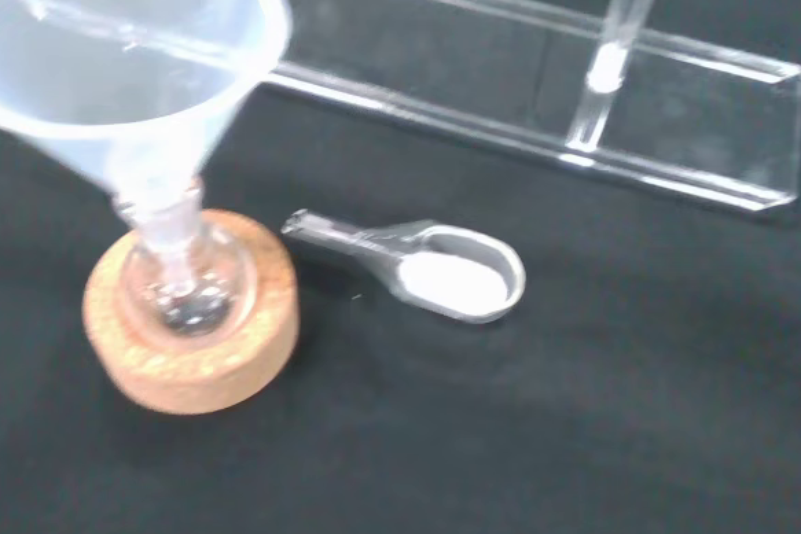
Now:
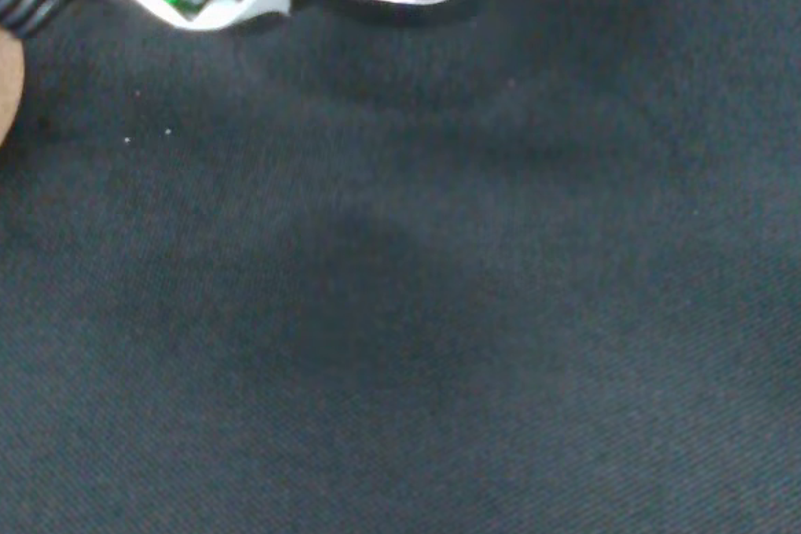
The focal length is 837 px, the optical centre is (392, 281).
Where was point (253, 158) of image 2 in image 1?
[391, 385]
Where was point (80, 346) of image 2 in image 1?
[316, 459]
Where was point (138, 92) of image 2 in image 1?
[344, 344]
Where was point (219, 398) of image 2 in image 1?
[369, 490]
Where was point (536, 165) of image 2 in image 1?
[511, 409]
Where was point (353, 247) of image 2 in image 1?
[429, 434]
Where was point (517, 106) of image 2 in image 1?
[508, 379]
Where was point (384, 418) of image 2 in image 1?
[433, 509]
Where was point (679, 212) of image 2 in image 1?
[567, 441]
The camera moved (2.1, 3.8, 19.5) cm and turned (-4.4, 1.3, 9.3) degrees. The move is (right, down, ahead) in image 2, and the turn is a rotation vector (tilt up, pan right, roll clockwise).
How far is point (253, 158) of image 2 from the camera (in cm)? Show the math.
Same point in image 1: (391, 385)
Lens distortion: small
Corrected for the turn = (391, 385) rotated by (4.4, -1.3, -9.3) degrees = (384, 321)
Shift in y = 321 − 158 = 163 px
Pixels from centre = 321 − 281 = 40 px
Depth = (focal length × move down − pixels from centre × move ahead) ÷ shift = (837 × 3.8 − 40 × 19.5) ÷ 163 = (3180.6 − 780) ÷ 163 = 2400.6 ÷ 163 = 14.7 cm
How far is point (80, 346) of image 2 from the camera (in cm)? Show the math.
Same point in image 1: (316, 459)
Lens distortion: small
Corrected for the turn = (316, 459) rotated by (4.4, -1.3, -9.3) degrees = (322, 405)
Shift in x = 322 − 80 = 242 px
Pixels from centre = 322 − 392 = -70 px
Depth = (focal length × move right − pixels from centre × move ahead) ÷ shift = (837 × 2.1 − (-70) × 19.5) ÷ 242 = (1757.7 − (-1365)) ÷ 242 = 3122.7 ÷ 242 = 12.9 cm
